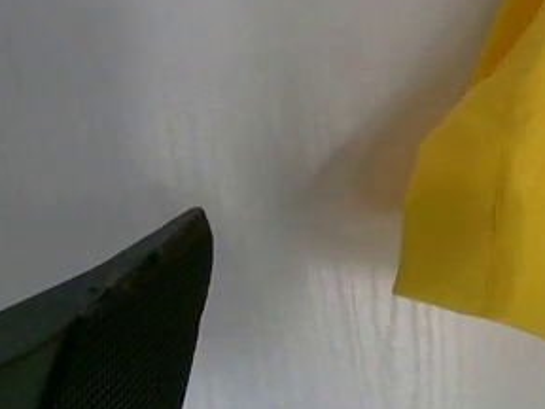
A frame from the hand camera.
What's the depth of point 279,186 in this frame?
186 mm
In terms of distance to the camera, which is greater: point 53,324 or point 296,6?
Point 296,6
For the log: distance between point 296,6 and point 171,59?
35 mm
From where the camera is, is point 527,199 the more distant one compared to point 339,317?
Nope
